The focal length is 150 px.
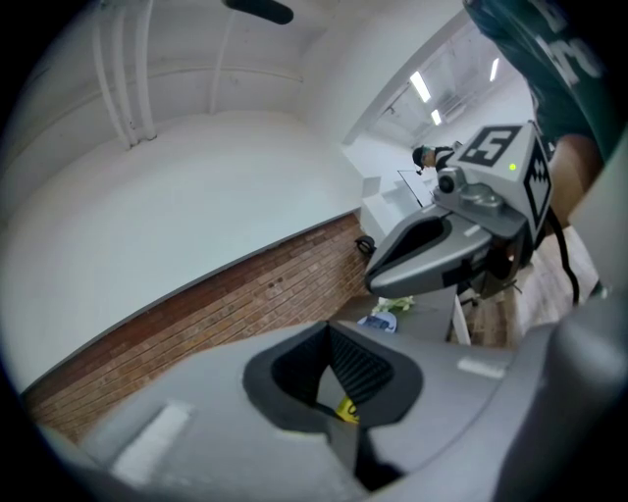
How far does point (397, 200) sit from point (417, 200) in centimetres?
32.1

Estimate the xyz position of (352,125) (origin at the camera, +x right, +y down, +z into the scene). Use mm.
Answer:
(338, -1300, 1284)

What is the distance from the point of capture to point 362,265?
4.648 feet

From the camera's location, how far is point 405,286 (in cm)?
9.2

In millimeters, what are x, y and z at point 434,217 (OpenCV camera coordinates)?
(110, -29, 122)

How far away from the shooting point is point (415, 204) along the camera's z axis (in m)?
2.526

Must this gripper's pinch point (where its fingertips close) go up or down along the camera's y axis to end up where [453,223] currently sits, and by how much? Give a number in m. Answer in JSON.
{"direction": "up", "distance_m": 0.073}

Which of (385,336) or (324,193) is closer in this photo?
(385,336)

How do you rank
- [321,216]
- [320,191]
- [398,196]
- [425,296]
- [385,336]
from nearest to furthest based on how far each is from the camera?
[385,336], [425,296], [321,216], [320,191], [398,196]

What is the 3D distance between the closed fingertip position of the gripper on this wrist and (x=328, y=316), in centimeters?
106.2

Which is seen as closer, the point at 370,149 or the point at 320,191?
the point at 320,191

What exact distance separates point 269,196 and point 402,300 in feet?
3.575

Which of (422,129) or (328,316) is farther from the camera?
(422,129)

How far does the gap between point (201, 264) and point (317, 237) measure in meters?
0.881

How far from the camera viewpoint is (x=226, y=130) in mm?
1077

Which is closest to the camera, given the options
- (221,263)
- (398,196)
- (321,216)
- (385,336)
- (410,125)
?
(385,336)

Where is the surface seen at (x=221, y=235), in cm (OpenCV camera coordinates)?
(-59.7, -7.0, 78.9)

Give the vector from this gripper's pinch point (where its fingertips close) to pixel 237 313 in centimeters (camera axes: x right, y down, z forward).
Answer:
(-51.5, 35.2, 68.3)

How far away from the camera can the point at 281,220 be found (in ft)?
3.344

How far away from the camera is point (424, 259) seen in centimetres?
8.7

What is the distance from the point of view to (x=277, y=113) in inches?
61.98

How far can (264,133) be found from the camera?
1.289m

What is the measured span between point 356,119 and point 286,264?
1.587 metres

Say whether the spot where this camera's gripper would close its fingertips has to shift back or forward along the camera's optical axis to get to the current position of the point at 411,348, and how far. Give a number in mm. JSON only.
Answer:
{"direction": "back", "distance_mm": 54}

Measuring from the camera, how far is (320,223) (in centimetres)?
118.3

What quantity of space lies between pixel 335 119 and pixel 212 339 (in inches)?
89.73

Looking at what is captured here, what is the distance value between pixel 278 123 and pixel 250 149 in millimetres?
748
